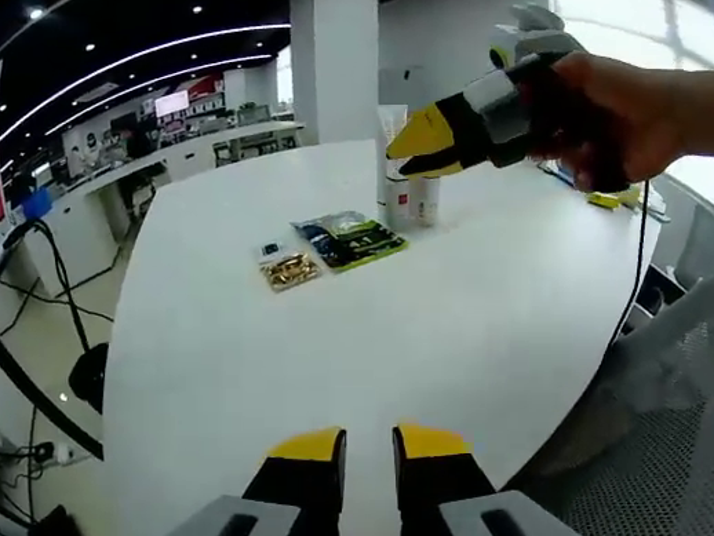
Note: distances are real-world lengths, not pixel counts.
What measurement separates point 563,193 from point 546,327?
628 millimetres

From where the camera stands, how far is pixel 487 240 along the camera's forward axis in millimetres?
410

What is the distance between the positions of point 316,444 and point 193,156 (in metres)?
2.437

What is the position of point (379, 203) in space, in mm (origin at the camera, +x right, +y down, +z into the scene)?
(34, -99, 438)

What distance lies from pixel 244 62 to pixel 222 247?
6421 mm

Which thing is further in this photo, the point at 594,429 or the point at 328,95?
the point at 328,95

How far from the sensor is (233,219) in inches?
20.01

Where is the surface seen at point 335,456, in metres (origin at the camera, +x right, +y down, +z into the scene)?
(-0.007, 0.061, 0.080)

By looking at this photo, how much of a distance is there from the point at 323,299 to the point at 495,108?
24.1 centimetres

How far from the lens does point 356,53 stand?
229.9cm

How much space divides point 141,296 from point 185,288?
7.7 cm

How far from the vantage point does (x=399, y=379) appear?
219mm

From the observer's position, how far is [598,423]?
0.154m

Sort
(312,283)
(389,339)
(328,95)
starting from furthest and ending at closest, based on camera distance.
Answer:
(328,95)
(312,283)
(389,339)

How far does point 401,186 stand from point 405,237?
0.244 feet

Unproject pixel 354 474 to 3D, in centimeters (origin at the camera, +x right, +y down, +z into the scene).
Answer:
(-0.2, 13.3, 15.4)

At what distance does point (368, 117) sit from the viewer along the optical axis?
9.070ft

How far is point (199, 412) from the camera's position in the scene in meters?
0.190

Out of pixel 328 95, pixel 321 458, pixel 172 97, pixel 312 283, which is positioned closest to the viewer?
pixel 321 458

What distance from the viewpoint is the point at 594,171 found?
0.494ft

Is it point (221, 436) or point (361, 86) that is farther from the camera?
point (361, 86)

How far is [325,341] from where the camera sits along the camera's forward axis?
25.7cm

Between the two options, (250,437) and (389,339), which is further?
(389,339)
